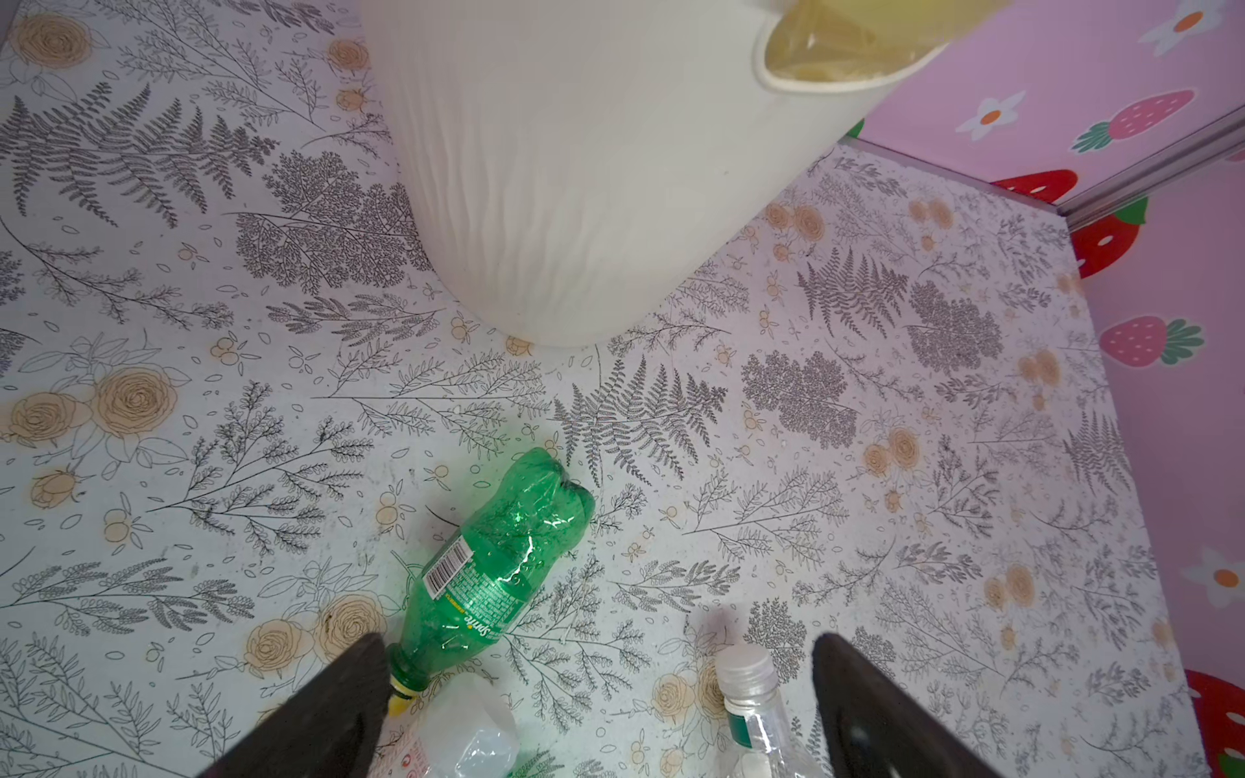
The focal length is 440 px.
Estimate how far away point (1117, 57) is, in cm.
46.1
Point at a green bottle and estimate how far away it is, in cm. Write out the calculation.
Location: (490, 565)
Endpoints: (437, 553), (513, 620)
Size in pixels = √((513 − 437)² + (620 − 553)²) = 101 px
Real size ≈ 5.7 cm
Depth = focal length × real size / size in pixels = 440 × 5.7 / 101 = 24.8 cm
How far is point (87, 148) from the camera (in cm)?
28.3
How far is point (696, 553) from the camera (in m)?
0.350
